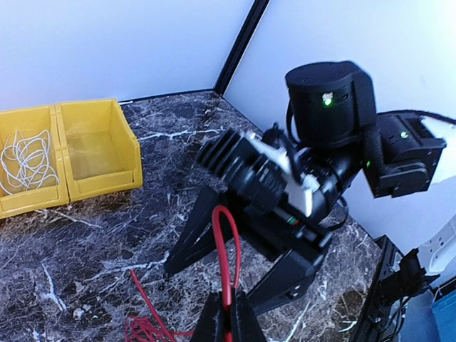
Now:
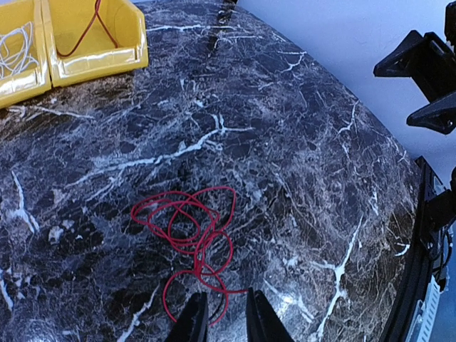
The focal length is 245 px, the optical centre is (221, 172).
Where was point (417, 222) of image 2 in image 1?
[368, 301]
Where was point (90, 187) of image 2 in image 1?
[102, 283]
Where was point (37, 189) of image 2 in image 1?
[63, 280]
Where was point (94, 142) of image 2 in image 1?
[103, 249]
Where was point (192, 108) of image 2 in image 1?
[175, 222]
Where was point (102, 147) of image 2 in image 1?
[109, 253]
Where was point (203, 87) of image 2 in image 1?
[185, 201]
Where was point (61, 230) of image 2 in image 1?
[82, 311]
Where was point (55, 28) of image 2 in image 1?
[66, 132]
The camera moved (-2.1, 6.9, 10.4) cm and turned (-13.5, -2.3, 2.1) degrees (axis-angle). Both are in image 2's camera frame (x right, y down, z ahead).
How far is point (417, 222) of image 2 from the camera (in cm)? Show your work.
Match in image 1: (368, 301)
Lens distortion: too large to triangulate
Depth by eye ≈ 34.6 cm
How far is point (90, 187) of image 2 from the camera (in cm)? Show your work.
Match in image 1: (102, 283)
Lens distortion: too large to triangulate
Depth by eye ≈ 20.3 cm
